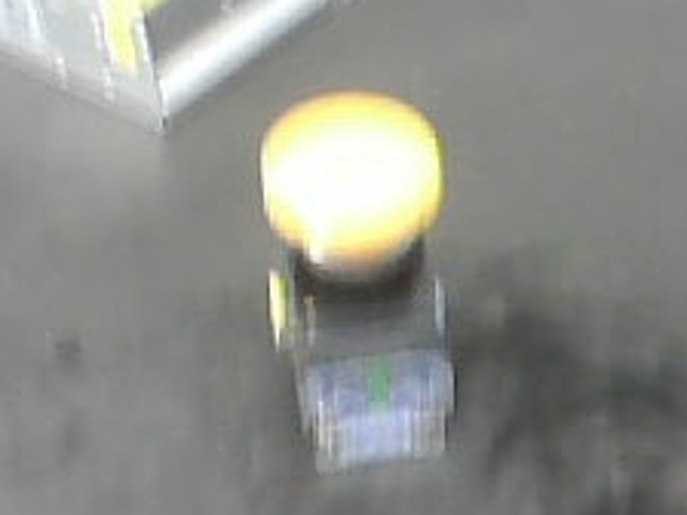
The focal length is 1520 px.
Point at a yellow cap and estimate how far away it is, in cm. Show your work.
Pixel: (351, 164)
Edges: (262, 182), (440, 182)
Apparent span = 440 - 262 = 178 px
Actual span ≈ 3.8 cm
Depth = focal length × actual span / apparent span = 1520 × 3.8 / 178 = 32.4 cm
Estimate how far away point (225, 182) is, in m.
0.442
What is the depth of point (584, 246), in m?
0.419
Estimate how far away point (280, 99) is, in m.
0.472
